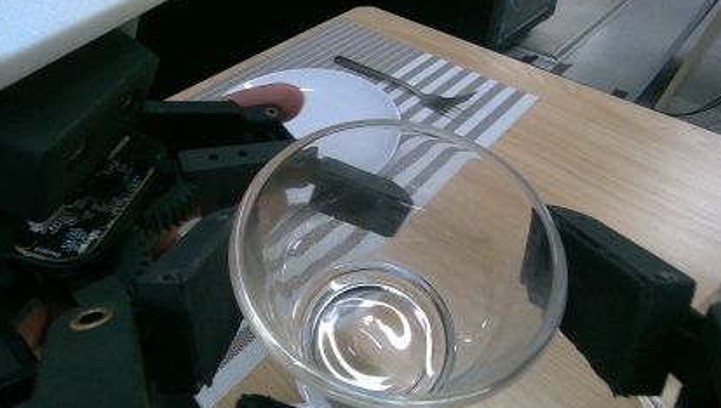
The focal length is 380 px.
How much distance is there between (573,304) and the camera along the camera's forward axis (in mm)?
82

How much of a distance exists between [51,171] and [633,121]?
1.464 ft

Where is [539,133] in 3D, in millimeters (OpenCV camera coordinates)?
(172, -68, 363)

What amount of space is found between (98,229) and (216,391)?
167 mm

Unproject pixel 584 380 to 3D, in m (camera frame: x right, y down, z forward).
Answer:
(0.132, 0.104, 0.221)

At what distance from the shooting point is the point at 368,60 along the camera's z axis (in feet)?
1.52

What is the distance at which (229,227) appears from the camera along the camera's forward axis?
8.2cm

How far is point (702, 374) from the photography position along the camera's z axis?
0.199ft

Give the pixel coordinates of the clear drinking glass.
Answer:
(397,264)

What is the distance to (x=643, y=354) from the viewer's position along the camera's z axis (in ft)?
0.22

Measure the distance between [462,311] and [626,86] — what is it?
181.0 cm

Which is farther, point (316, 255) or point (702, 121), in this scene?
point (702, 121)

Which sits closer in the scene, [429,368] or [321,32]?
[429,368]

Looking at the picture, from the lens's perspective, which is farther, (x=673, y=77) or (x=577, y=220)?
(x=673, y=77)

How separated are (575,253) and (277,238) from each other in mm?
71

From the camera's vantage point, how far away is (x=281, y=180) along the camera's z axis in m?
0.09

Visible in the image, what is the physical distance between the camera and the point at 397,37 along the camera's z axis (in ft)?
1.63

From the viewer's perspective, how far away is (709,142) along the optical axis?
344 millimetres
